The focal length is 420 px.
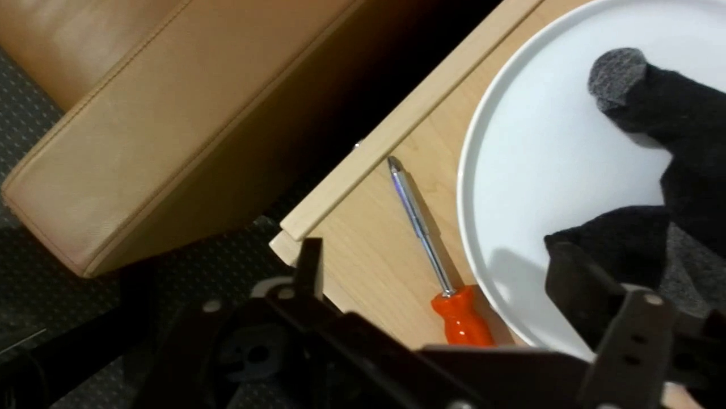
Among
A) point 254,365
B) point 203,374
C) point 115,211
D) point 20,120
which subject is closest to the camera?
point 203,374

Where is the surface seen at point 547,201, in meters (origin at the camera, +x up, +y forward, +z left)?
(0.004, 0.295, -0.130)

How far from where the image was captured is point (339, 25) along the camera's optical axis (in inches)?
13.72

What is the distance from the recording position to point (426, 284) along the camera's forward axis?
0.985ft

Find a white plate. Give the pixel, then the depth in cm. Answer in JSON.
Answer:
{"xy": [539, 148], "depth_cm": 29.3}

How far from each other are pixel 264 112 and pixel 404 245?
0.167m

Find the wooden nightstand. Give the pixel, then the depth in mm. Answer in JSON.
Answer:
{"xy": [369, 278], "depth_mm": 300}

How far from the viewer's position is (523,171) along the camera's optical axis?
0.961 feet

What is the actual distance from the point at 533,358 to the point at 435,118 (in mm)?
225

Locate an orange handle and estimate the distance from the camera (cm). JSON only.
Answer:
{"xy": [465, 324], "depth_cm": 27.5}

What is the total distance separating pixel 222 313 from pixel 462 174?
0.213m

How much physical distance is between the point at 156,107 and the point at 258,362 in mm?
290

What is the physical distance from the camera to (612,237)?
0.259 meters

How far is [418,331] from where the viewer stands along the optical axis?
0.991ft

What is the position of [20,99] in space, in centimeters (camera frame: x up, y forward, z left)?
(26.3, 102.2, 84.2)

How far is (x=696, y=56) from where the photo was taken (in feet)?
0.956

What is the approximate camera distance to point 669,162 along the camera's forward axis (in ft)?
0.970

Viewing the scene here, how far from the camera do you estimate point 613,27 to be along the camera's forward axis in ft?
0.948

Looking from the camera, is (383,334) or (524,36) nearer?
(383,334)

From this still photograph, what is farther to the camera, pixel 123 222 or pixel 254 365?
pixel 123 222
